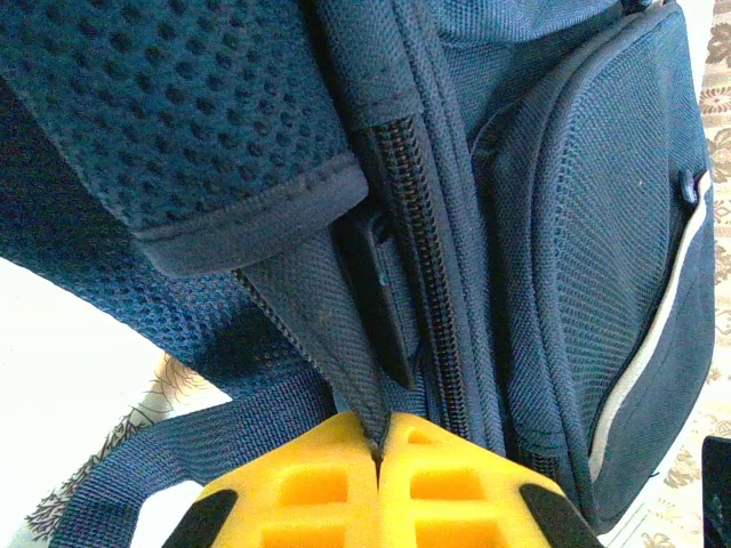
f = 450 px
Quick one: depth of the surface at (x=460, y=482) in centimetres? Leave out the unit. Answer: 7.0
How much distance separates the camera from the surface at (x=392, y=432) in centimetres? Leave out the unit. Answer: 8.1
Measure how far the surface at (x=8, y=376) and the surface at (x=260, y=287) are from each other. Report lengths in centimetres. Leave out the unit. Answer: 10.2
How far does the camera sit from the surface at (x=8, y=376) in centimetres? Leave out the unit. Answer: 12.2
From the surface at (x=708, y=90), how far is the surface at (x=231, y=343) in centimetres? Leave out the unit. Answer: 70.5
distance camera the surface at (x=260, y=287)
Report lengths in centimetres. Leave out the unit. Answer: 6.9
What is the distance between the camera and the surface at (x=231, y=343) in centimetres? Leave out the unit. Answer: 12.0
